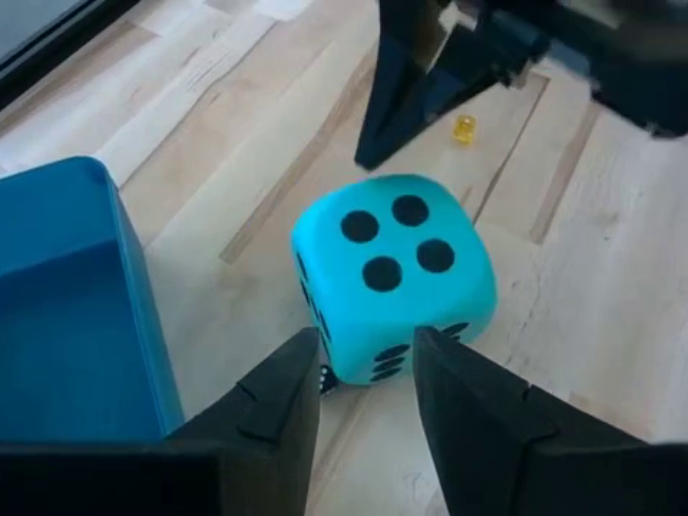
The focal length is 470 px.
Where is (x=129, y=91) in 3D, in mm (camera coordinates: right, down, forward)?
(-171, -133, 364)

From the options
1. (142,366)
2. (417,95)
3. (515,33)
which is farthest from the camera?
(142,366)

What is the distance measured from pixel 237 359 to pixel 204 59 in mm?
260

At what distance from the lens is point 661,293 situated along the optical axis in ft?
0.937

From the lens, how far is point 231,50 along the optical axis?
0.388 metres

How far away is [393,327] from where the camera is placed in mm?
190

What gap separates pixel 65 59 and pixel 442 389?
433mm

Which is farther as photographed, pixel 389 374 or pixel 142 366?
pixel 142 366

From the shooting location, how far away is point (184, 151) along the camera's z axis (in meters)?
0.334

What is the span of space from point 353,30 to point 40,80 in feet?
0.864

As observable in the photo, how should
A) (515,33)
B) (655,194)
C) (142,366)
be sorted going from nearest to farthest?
(515,33) → (142,366) → (655,194)

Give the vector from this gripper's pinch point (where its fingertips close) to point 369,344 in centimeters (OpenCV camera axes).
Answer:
(0.4, 1.6, 8.2)

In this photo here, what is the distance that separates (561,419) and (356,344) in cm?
13.1

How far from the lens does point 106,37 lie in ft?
1.294

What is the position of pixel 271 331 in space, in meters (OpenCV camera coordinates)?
(-0.042, 0.043, 0.270)

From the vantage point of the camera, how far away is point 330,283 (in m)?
0.198

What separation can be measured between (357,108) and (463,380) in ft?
1.021

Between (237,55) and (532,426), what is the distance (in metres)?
0.393

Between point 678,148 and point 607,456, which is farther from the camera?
point 678,148

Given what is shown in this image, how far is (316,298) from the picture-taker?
7.97 inches

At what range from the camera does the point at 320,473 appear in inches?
9.19

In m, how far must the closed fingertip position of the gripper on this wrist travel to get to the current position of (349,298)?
0.084

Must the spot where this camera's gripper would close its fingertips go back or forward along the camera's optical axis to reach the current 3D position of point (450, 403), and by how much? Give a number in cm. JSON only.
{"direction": "back", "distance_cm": 2.6}

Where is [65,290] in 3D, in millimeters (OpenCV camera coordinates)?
(-172, 20, 278)

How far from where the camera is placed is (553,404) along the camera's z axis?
0.069 metres

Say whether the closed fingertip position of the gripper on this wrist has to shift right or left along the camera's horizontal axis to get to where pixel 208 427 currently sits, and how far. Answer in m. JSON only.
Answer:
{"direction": "left", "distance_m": 0.024}

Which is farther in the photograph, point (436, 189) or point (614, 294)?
point (614, 294)
